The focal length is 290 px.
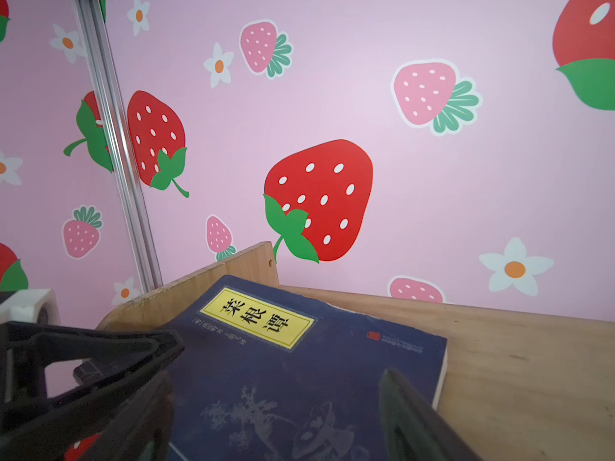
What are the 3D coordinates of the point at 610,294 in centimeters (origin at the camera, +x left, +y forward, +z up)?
(-30.1, 32.6, -6.0)

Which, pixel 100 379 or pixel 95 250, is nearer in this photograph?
pixel 100 379

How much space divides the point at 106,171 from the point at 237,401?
1.939 ft

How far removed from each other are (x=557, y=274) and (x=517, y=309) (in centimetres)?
5.4

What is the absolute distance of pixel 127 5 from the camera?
1.681 ft

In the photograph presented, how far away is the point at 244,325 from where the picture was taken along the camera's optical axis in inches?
8.22

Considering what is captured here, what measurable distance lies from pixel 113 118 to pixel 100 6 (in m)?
0.209

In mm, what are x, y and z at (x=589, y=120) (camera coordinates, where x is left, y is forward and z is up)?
(-264, 302, 98)

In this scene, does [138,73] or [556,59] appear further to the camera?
[138,73]

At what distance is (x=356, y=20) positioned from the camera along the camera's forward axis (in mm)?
365

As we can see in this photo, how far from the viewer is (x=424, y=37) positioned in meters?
0.340

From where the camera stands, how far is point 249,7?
419 mm

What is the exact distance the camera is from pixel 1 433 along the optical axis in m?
0.079

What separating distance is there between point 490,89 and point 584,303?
0.232 metres

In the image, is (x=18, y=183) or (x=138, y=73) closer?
(x=18, y=183)

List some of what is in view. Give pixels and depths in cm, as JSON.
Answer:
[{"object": "yellow label", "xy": [260, 318], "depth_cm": 21.5}]

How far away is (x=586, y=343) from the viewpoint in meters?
0.184

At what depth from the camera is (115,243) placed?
569mm
